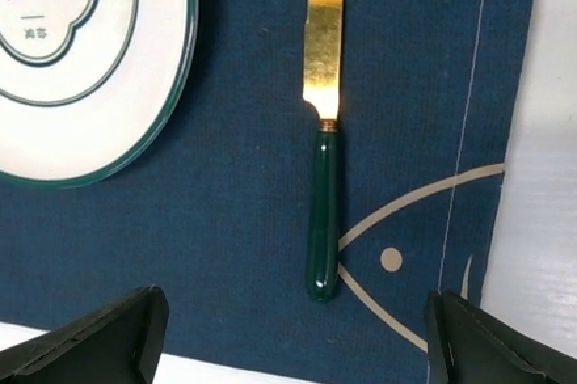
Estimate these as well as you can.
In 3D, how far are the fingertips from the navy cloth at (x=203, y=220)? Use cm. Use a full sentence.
The Euclidean distance from the gripper fingertips to the navy cloth at (x=203, y=220) is 12 cm.

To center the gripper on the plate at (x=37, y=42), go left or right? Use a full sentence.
With respect to the fingers, the plate at (x=37, y=42) is located on the left.

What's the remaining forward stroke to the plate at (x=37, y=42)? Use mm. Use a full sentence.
Along where the gripper points, the separation between its tips and the plate at (x=37, y=42) is 147 mm.

